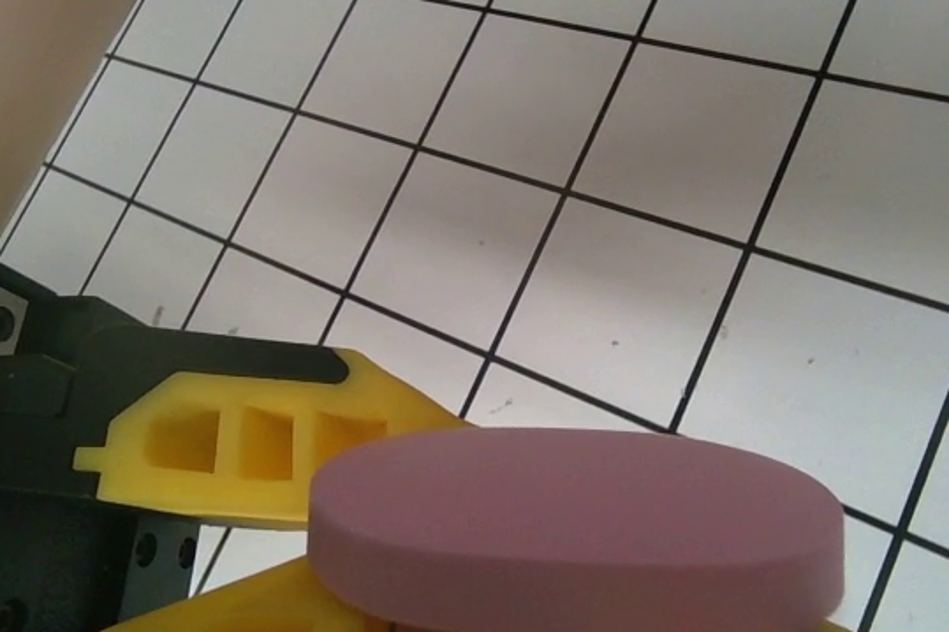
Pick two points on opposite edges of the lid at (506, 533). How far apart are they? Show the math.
Actual size ≈ 5.5 cm
Opposite edges: (308, 526), (843, 547)
Size in the image = sqrt((843 - 308)^2 + (547 - 526)^2) = 535 px
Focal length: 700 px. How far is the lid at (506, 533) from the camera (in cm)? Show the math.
Depth = focal length * actual size / size in the image = 700 * 5.5 / 535 = 7.2 cm
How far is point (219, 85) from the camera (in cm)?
50.1
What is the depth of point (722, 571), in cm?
6.2
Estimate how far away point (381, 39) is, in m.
0.461
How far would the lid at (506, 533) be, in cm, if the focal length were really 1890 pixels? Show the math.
Depth = focal length * actual size / size in the image = 1890 * 5.5 / 535 = 19.4 cm
